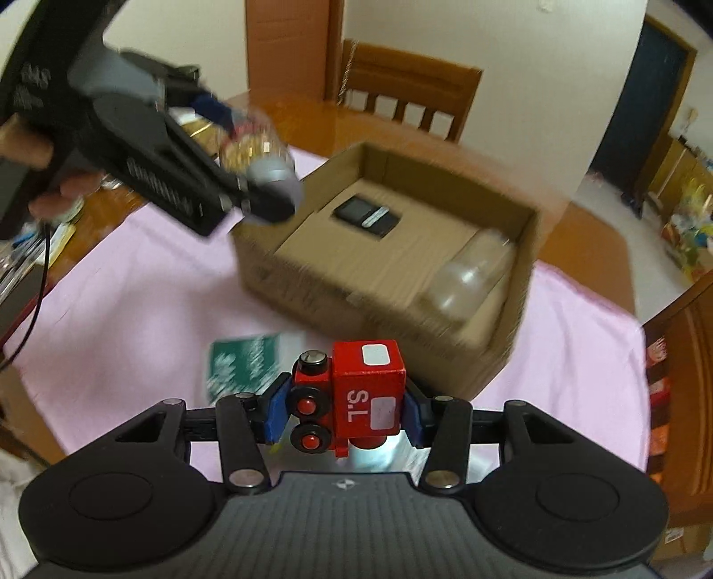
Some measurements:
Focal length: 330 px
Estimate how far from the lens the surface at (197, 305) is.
About 0.318 metres.
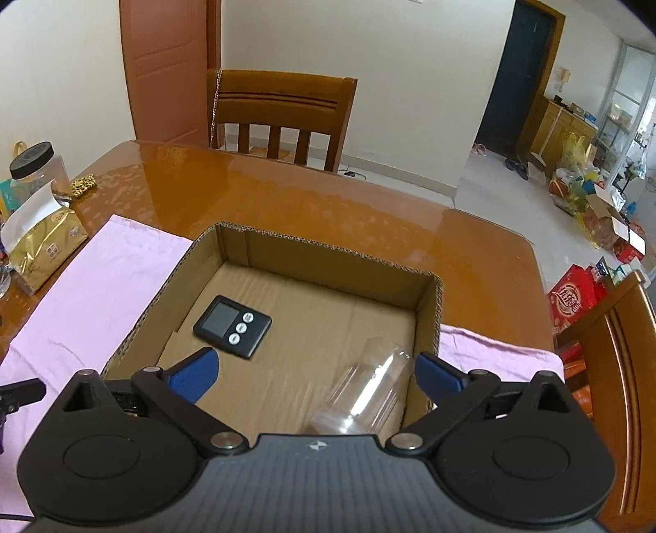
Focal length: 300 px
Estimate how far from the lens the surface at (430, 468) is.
About 0.048 metres.
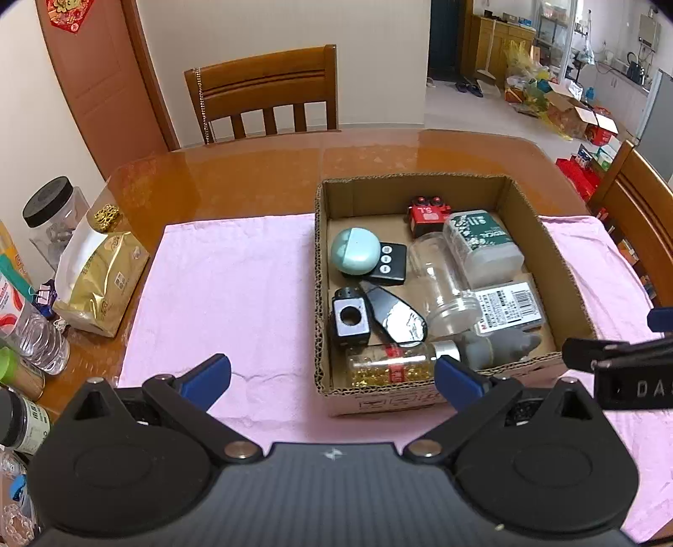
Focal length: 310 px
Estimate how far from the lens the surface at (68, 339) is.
About 0.318 metres.
